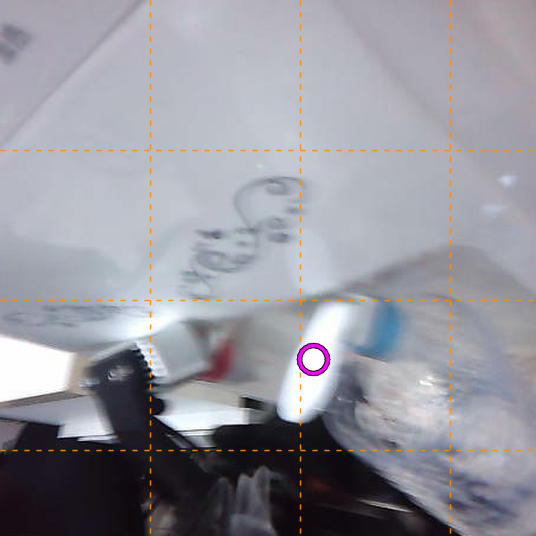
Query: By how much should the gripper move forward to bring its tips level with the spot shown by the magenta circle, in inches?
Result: ~3.7 in
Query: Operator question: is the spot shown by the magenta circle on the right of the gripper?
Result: yes
